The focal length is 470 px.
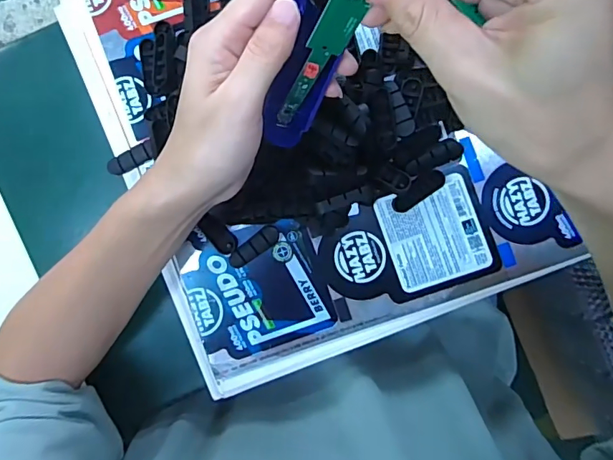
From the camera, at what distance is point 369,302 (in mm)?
419

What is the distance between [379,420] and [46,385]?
0.255 meters

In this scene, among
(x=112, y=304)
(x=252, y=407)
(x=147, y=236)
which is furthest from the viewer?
(x=252, y=407)

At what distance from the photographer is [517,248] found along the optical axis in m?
0.423

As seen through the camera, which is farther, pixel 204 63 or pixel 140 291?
pixel 140 291

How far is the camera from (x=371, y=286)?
418 mm

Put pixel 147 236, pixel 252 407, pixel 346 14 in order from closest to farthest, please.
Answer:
pixel 346 14
pixel 147 236
pixel 252 407

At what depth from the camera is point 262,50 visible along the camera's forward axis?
231 mm

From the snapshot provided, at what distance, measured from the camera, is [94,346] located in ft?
1.115

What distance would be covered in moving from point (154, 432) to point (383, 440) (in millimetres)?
199

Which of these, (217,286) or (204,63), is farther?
(217,286)

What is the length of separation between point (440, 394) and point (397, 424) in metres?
0.062

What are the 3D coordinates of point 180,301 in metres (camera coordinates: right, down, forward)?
(-0.112, 0.061, 0.416)

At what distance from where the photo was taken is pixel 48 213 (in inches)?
15.76

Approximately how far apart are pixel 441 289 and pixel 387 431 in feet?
0.397

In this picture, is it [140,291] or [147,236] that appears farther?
[140,291]

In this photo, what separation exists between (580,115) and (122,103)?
0.337m

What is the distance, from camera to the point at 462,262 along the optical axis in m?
0.419

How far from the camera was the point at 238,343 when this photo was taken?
411 millimetres

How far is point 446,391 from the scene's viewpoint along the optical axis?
44.2cm

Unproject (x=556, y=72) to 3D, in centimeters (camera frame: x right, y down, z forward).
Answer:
(9.1, -5.8, 17.9)

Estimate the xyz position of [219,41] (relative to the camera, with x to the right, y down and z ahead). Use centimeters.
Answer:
(-4.5, -9.7, 23.3)

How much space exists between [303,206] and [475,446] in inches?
8.19
